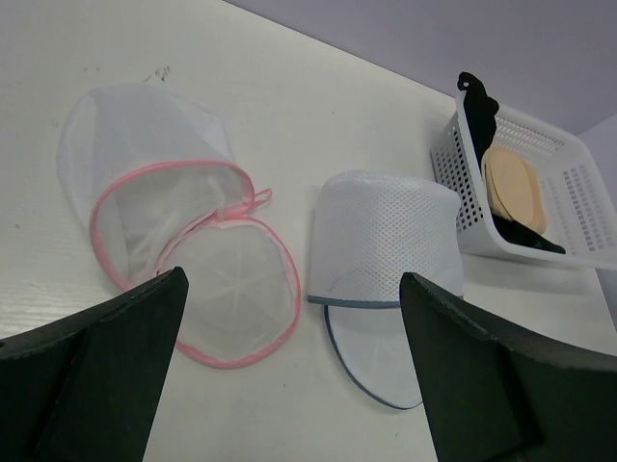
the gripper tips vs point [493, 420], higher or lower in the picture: Higher
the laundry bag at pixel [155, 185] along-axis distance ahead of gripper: 183 mm
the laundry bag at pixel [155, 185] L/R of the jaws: Left
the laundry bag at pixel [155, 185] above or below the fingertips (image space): Above
